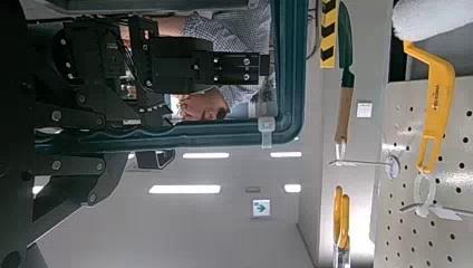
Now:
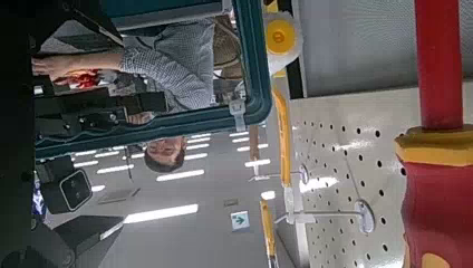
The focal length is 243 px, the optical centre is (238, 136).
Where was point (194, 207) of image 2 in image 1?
[216, 188]
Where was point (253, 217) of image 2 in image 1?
[274, 207]
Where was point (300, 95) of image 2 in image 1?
[401, 78]
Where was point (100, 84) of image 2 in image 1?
hidden
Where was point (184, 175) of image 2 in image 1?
[209, 156]
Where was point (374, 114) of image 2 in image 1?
out of view
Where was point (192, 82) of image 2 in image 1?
hidden
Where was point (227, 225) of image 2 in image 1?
[247, 210]
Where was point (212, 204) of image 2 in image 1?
[234, 189]
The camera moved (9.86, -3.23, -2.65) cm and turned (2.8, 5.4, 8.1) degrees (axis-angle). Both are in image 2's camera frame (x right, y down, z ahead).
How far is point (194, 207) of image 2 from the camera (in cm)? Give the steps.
Match in image 1: (216, 188)
Lens distortion: small
Without the rotation = (216, 188) rotated by (-2.8, -5.4, -8.1) degrees = (201, 206)
Shift in x = 201 - 194 = 7 px, too small to triangulate
Estimated depth ≈ 327.8 cm
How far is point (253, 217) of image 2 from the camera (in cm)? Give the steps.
Match in image 1: (274, 207)
Lens distortion: small
Without the rotation = (274, 207) rotated by (-2.8, -5.4, -8.1) degrees = (262, 215)
Shift in x = 262 - 253 = 9 px, too small to triangulate
Estimated depth ≈ 317.2 cm
